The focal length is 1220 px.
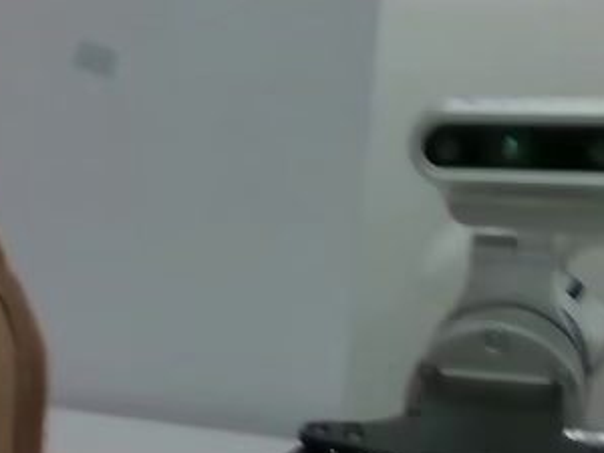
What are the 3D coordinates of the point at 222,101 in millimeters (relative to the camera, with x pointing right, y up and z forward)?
(-57, 90, 875)

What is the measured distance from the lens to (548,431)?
0.436 meters

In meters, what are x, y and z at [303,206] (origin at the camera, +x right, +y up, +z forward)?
(0.001, 0.014, 0.871)

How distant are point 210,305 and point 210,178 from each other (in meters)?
0.092

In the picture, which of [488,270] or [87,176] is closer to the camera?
[488,270]

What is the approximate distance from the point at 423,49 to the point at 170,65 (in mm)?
1179

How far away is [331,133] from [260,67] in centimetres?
6.9

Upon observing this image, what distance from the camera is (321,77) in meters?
0.865

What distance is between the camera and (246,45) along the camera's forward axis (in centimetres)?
87.1

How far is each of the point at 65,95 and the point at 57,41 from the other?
0.041m

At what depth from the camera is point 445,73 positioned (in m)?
2.009

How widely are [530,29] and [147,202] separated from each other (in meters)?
1.234

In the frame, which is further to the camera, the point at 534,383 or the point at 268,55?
the point at 268,55

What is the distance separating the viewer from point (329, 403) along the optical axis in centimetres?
87.4

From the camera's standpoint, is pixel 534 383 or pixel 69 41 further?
pixel 69 41

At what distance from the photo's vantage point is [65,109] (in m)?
0.890

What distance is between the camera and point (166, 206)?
883 millimetres

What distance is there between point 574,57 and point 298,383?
48.96 inches

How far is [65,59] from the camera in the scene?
88.8 cm

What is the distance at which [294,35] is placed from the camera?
866 millimetres

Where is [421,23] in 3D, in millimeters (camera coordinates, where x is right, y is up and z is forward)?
(192, 329, 2003)
